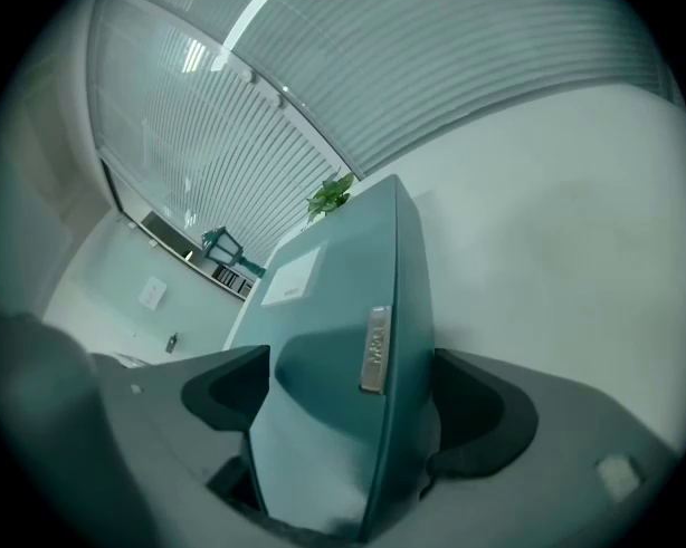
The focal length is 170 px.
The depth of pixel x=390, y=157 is 34.6 cm.
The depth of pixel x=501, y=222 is 10.4 cm.
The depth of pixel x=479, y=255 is 10.8 cm.
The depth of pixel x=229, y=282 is 193.1 cm.
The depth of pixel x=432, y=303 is 11.8 cm.
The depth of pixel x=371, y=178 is 35.3 cm.
